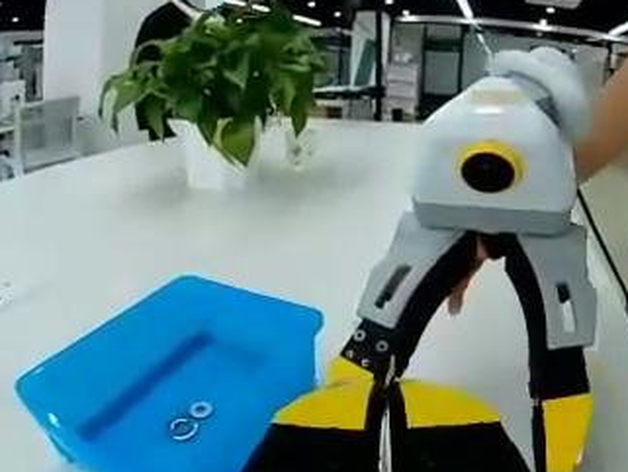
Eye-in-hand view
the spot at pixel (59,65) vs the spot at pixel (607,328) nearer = the spot at pixel (607,328)
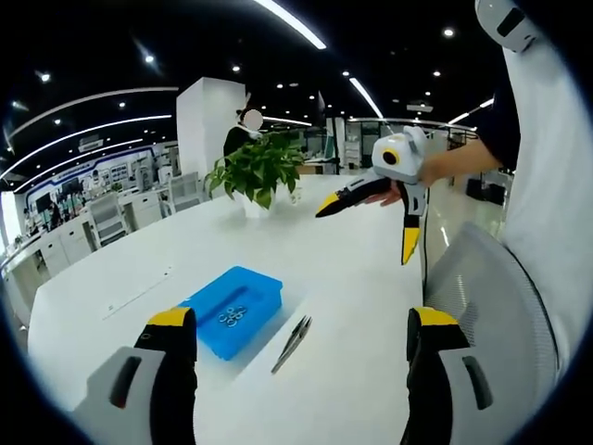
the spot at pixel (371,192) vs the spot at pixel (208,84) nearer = the spot at pixel (371,192)
